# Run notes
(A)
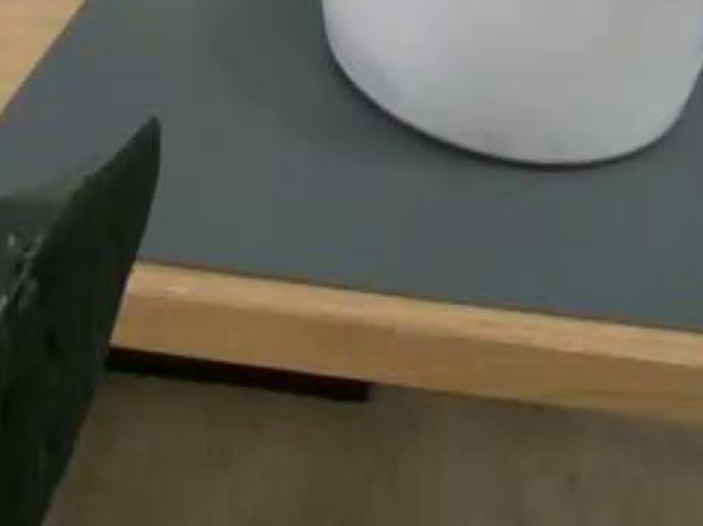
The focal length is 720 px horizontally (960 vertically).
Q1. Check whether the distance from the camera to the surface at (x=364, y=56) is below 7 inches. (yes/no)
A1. No

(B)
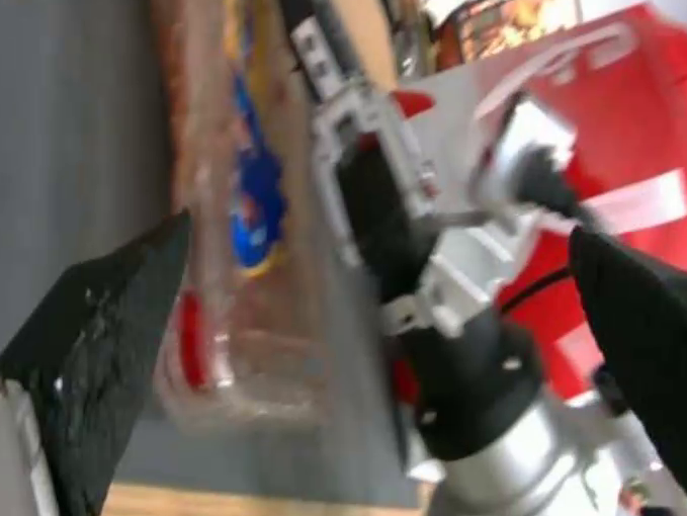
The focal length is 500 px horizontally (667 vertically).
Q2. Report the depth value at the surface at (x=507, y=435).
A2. It's about 8.1 inches away.

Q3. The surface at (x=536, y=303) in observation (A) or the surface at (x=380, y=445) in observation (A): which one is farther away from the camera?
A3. The surface at (x=380, y=445) in observation (A), I'd say.

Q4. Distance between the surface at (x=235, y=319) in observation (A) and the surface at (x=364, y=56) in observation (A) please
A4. I'd say 4.3 inches.

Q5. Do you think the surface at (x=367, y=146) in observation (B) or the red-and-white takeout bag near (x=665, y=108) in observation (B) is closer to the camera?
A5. The surface at (x=367, y=146) in observation (B) is nearer.

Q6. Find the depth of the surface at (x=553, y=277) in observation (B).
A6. It's 13.8 inches away.

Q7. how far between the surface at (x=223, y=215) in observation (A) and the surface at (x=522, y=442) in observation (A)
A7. Looks like 40.7 inches.

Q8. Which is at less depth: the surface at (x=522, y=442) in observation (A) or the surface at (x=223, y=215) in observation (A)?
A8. The nearer one is the surface at (x=223, y=215) in observation (A).

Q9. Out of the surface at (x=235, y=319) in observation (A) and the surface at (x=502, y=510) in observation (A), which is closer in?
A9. I'd say the surface at (x=235, y=319) in observation (A).

